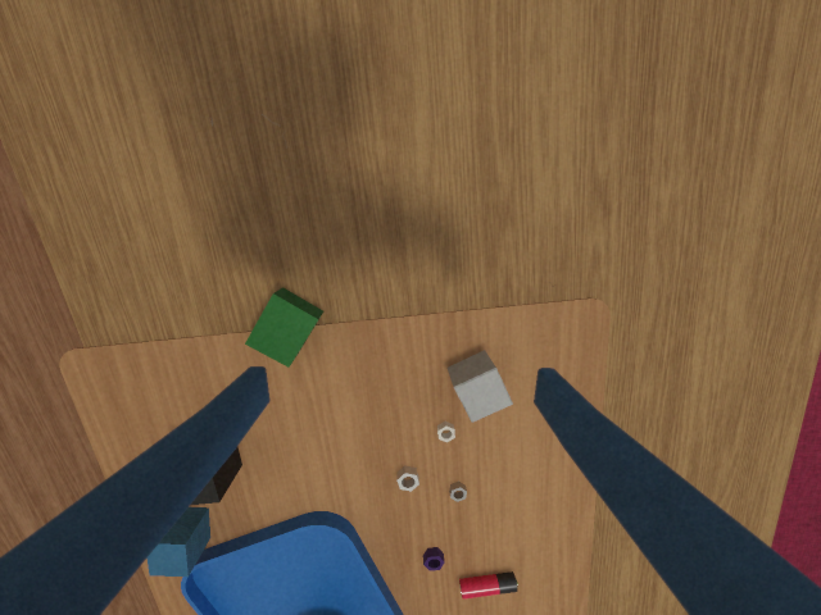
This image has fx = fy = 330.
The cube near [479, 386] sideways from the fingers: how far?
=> 0.049 metres right
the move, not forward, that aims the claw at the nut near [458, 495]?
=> 0.044 metres right and 0.167 metres down
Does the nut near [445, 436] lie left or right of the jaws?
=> right
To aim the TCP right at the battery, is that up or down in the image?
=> down
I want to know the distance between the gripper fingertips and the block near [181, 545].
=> about 0.250 metres
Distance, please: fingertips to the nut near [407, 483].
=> about 0.188 metres
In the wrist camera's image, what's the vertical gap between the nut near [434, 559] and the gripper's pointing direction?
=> 0.239 metres down
